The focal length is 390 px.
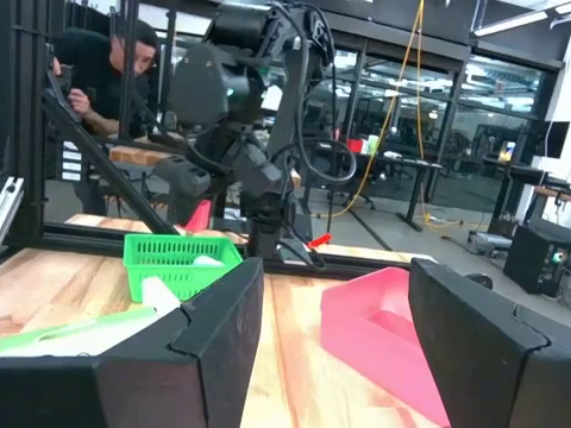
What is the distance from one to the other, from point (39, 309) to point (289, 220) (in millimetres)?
356

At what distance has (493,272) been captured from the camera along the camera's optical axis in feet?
10.62

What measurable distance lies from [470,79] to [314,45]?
4.91 m

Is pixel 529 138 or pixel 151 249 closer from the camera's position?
pixel 151 249

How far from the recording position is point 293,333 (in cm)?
48.9

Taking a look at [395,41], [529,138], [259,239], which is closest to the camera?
[259,239]

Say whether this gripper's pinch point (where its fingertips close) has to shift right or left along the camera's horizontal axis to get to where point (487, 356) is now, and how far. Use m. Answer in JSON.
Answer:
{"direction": "right", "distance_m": 0.019}

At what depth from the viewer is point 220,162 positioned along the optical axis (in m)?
0.47

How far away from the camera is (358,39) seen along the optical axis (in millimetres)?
4480

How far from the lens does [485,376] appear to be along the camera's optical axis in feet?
0.22

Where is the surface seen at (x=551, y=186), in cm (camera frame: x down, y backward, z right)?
(-25.5, -337.2, 243.2)

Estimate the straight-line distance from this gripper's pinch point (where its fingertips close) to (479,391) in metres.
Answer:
0.05

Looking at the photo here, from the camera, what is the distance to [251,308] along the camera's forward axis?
0.09 m

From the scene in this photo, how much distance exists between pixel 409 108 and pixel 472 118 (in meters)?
0.85

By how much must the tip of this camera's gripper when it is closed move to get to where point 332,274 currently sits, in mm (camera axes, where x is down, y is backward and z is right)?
(86, -557, 65)

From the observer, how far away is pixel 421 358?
371 millimetres

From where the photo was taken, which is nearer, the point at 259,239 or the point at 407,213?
the point at 259,239

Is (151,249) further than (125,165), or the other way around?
(125,165)

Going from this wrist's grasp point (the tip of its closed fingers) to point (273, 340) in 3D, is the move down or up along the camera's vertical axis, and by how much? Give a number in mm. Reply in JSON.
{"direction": "down", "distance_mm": 135}

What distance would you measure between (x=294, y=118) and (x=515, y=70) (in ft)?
17.22

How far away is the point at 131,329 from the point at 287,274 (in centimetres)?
36.4

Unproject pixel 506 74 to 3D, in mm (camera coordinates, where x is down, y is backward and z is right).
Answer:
(-1765, -4674, 2787)

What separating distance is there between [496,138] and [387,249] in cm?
261.5

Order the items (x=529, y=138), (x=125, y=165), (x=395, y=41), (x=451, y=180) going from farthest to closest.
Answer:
1. (x=451, y=180)
2. (x=395, y=41)
3. (x=529, y=138)
4. (x=125, y=165)

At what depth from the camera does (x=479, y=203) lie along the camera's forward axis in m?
4.91

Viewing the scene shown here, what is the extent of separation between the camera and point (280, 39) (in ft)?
1.47

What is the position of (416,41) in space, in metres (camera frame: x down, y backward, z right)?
(-2.022, -4.391, 1.537)
